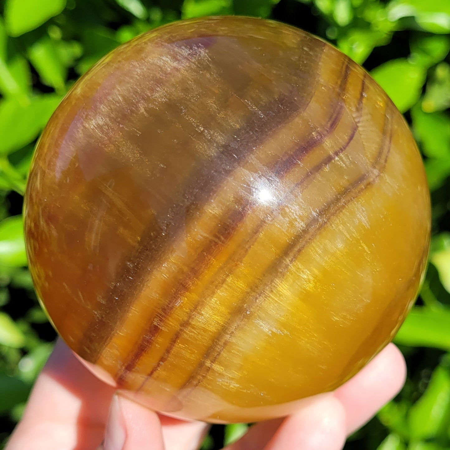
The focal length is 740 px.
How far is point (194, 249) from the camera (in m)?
0.14
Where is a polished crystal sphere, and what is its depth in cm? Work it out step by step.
Pixel: (227, 218)
Endpoints: (38, 285), (415, 152)
Apparent span = sqrt((415 - 38)^2 + (285 - 152)^2) = 400 px
Physical span ≈ 7.9 cm
Depth = focal length * physical span / apparent span = 740 * 7.9 / 400 = 14.6 cm
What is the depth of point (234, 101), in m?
0.15
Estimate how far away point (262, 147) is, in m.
0.14
